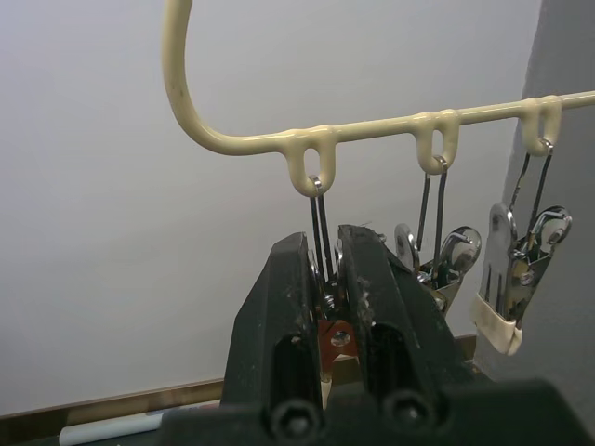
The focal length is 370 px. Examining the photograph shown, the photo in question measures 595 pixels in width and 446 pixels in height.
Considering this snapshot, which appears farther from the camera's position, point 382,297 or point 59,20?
point 59,20

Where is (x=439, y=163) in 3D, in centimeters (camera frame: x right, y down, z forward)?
(5.2, -2.1, 13.6)

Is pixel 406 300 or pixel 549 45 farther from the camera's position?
pixel 549 45

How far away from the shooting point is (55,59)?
2.075 feet

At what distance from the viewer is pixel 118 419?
923 mm

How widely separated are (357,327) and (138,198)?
2.511 feet

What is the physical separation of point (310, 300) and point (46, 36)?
765mm

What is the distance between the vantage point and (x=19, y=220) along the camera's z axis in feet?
2.37

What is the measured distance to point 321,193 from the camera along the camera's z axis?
0.09 metres

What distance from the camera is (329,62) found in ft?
2.35

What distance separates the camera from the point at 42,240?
745 millimetres

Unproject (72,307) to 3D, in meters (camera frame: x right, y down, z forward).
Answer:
(-0.503, 0.190, 0.809)

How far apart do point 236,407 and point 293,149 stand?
0.183 feet

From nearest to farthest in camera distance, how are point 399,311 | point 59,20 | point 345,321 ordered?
point 399,311 < point 345,321 < point 59,20

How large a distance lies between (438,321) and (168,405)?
1.08 meters

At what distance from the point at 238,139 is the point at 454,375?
0.229 ft

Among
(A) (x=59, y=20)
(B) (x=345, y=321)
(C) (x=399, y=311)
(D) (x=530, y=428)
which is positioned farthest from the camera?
(A) (x=59, y=20)

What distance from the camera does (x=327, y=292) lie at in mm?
96

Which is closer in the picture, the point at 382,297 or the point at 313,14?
the point at 382,297

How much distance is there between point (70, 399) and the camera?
0.92 meters

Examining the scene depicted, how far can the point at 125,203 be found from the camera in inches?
29.51

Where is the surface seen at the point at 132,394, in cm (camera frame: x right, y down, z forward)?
(-43.3, 45.1, 95.0)
